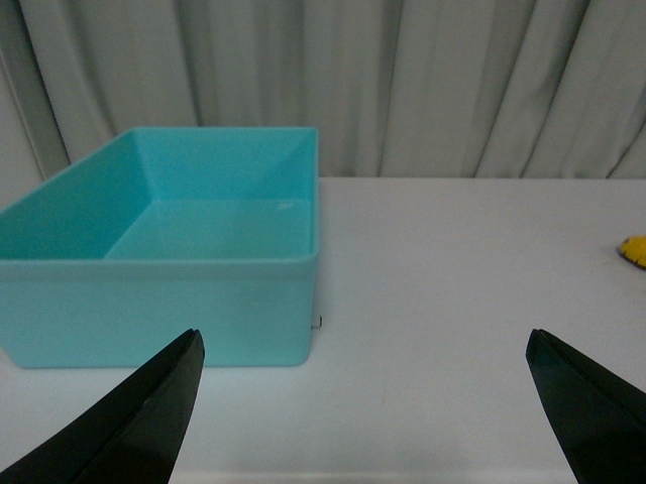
Q: Need the farther of the surface at 340,323 and the surface at 533,258 from the camera.
A: surface at 533,258
Q: From this vantage point, how far off is the surface at 38,404 in centimeters?
A: 29
Q: how far between the surface at 622,443 and the surface at 533,258
(in centimeters)
A: 46
